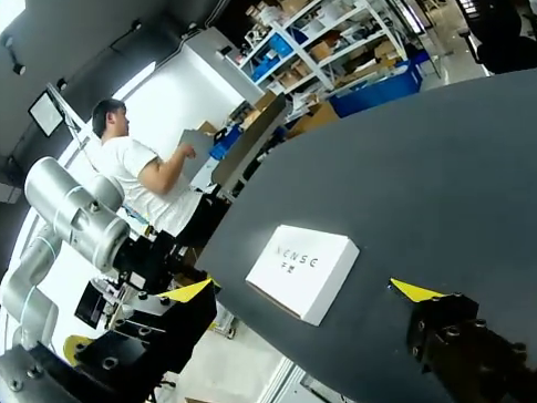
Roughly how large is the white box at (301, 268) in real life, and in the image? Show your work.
True size ≈ 13.9 cm
Endpoints: (279, 306), (323, 233)
Apparent size = sqrt((323 - 279)^2 + (306 - 233)^2) = 85 px
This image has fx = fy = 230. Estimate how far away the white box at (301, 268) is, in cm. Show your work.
Distance = focal length * true size / apparent size = 230 * 13.9 / 85 = 37.6 cm
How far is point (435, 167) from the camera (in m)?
0.358
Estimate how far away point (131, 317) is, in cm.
6.2
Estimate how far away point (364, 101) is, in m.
2.425
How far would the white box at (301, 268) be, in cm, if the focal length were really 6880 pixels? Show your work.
Distance = focal length * true size / apparent size = 6880 * 13.9 / 85 = 1125.1 cm
